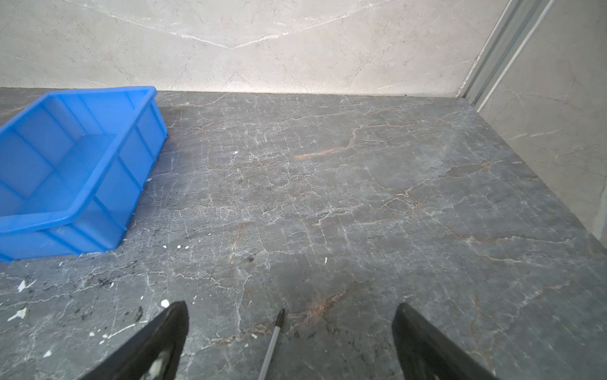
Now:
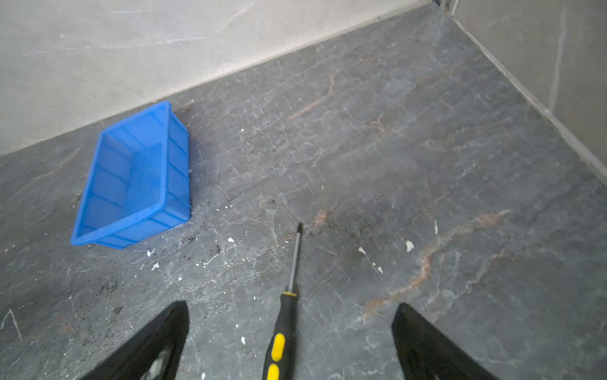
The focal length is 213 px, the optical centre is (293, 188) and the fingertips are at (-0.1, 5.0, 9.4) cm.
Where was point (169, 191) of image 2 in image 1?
[97, 197]
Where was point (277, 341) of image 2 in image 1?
out of view
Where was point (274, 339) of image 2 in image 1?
out of view
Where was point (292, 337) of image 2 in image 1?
out of view
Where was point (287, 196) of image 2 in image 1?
[272, 258]
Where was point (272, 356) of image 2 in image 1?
out of view
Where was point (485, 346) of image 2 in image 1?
out of view
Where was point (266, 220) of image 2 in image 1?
[233, 287]
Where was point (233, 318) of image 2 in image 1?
out of view
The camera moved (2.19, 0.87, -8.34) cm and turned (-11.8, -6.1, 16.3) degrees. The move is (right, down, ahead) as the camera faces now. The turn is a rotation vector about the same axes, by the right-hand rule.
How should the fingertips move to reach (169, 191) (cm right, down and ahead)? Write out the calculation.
Match in image 1: (97, 197)
Lens distortion: small
Corrected for the turn = (97, 197) rotated by (11.8, 6.1, -16.3) degrees = (140, 201)
Shift in x = 140 − 169 = -29 px
Pixels from centre = 140 − 293 = -153 px
Depth = (focal length × move right − pixels from centre × move ahead) ÷ shift = (213 × 2.19 − (-153) × (-8.34)) ÷ (-29) = (466.47 − 1276.02) ÷ (-29) = -809.55 ÷ (-29) = 27.9 cm
Right of the camera = (x − centre x) × depth ÷ focal length = (169 − 293) × 27.9 ÷ 213 = -16.2 cm
Down from the camera = (y − centre y) × depth ÷ focal length = (191 − 188) × 27.9 ÷ 213 = 0.4 cm
Offset = (right, down, depth) − fingertips = (-16.2, 0.4, 27.9) − (-0.1, 5.0, 9.4) = (-16.1, -4.6, 18.5) cm
Between the fingers? no
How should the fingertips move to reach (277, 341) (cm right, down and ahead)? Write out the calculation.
Match in image 1: out of view, so can't triangulate
Depth ≈ 19.5 cm
Right of the camera ≈ -1.4 cm
Down from the camera ≈ 13.1 cm
Offset = (right, down, depth) − fingertips = (-1.4, 13.1, 19.5) − (-0.1, 5.0, 9.4) = (-1.3, 8.1, 10.1) cm
Between the fingers? no
